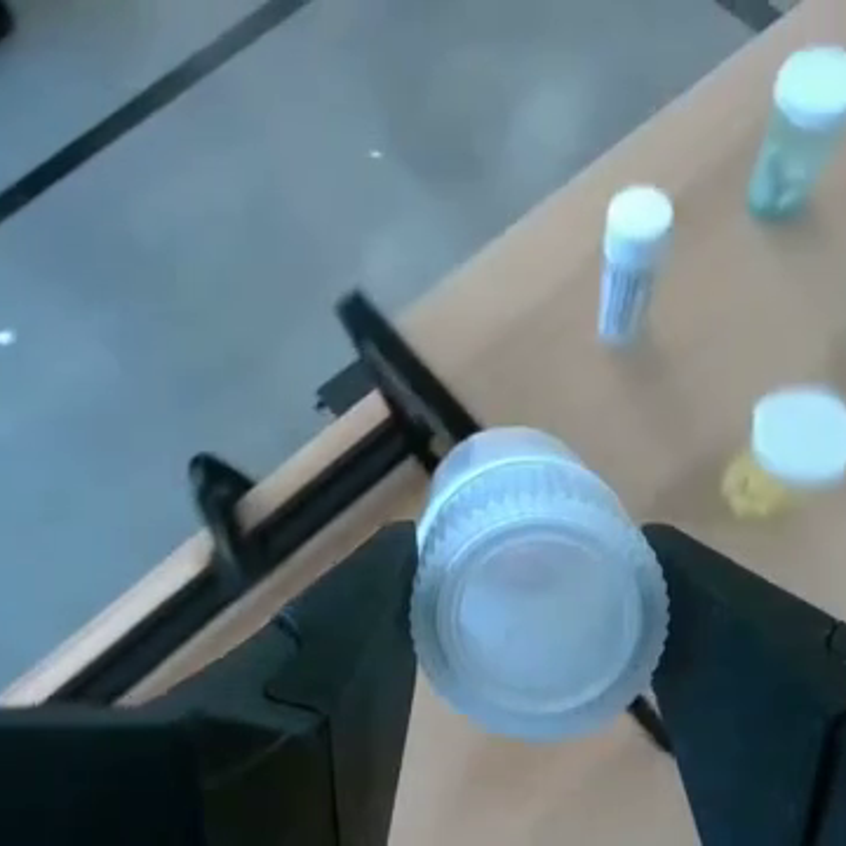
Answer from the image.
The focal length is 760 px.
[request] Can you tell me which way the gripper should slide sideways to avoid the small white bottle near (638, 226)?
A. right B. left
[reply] B.
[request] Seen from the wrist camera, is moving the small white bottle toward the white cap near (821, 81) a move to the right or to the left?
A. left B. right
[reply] B.
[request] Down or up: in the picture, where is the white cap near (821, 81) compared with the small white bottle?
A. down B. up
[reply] B.
